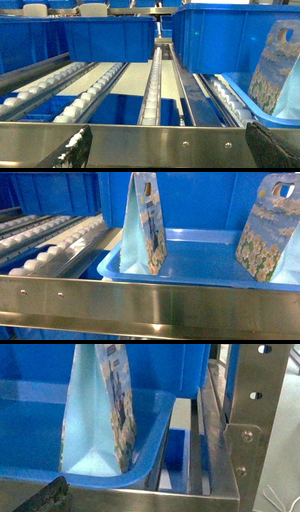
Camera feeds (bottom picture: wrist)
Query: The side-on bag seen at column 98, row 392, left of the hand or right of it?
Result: left
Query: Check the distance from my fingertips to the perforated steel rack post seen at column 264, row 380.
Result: about 23.1 cm
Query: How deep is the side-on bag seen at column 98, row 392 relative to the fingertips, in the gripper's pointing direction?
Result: about 15.6 cm
